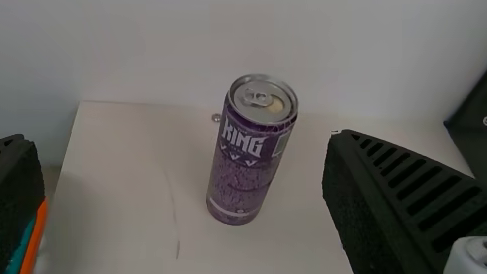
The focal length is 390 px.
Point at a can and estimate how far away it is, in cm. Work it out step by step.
Position in the image: (260, 105)
Edges: (217, 138), (278, 161)
Apparent span = √((278 - 217)² + (161 - 138)²) = 65 px
Physical span ≈ 5.4 cm
Distance = focal length × physical span / apparent span = 390 × 5.4 / 65 = 32.4 cm
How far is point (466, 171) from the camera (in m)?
0.47
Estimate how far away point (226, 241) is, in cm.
37.7
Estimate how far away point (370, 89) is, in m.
0.49
